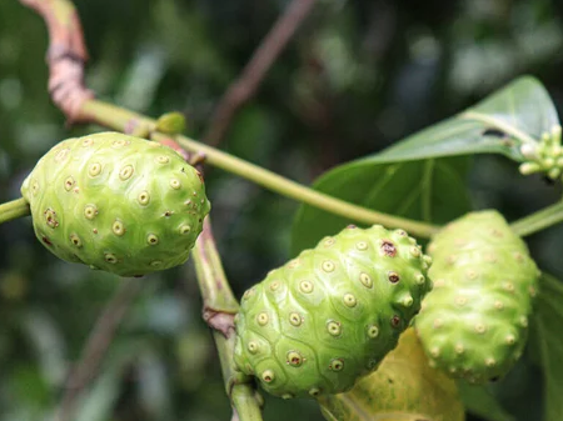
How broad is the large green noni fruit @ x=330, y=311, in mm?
43 mm, roughly.
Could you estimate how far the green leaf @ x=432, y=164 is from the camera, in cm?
I'd estimate 51.1 cm.
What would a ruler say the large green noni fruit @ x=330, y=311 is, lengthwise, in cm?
It comes to about 6.8 cm.
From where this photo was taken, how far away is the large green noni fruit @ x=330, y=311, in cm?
37.3 cm from the camera.
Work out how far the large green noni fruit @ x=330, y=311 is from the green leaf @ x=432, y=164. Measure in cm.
About 15.5 cm.
